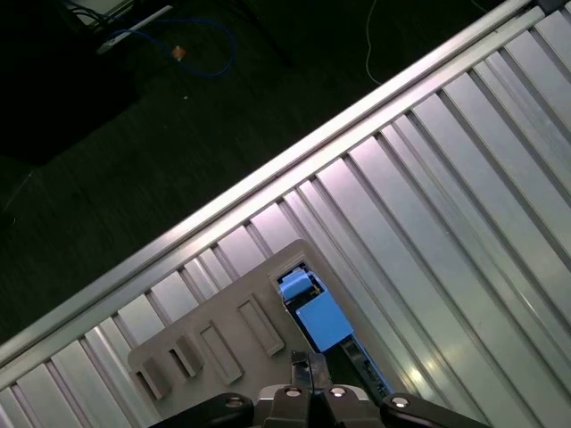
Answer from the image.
does the slatted table near column 428, row 178 sit further than 200 millimetres away from the lens
A. Yes B. No
A
Say the depth of pixel column 316, row 388.
A. 127 millimetres B. 192 millimetres C. 292 millimetres D. 83 millimetres
A
Give the depth of the grey rack near column 214, row 343 relative to the camera.
A. 491 millimetres B. 328 millimetres
B
In terms of depth, which comes first from the camera: pixel column 224, row 38 or pixel column 59, row 349?
A. pixel column 224, row 38 B. pixel column 59, row 349
B
Give an estimate of the distance between the slatted table near column 428, row 178 and the grey rack near column 214, row 343.
A. 451 millimetres B. 1322 millimetres C. 772 millimetres D. 263 millimetres
D
